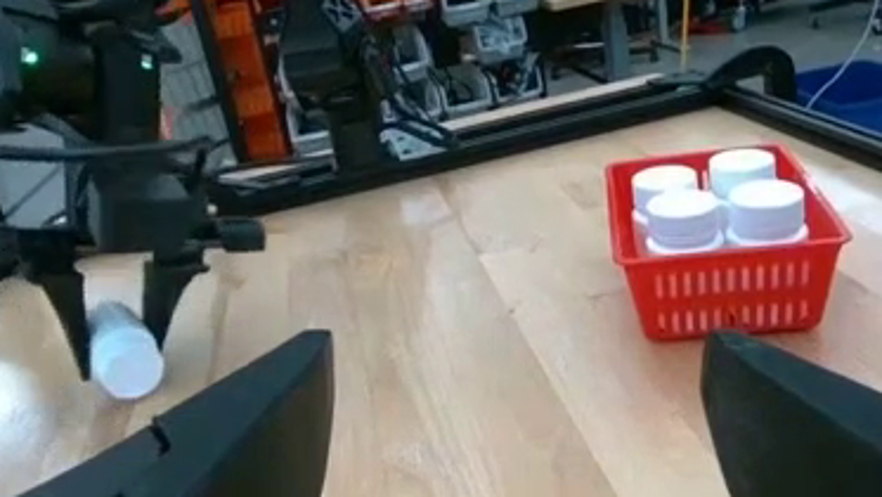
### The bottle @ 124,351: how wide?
40 mm.

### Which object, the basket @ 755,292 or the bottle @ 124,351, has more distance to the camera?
The bottle.

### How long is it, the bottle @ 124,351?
59 mm.

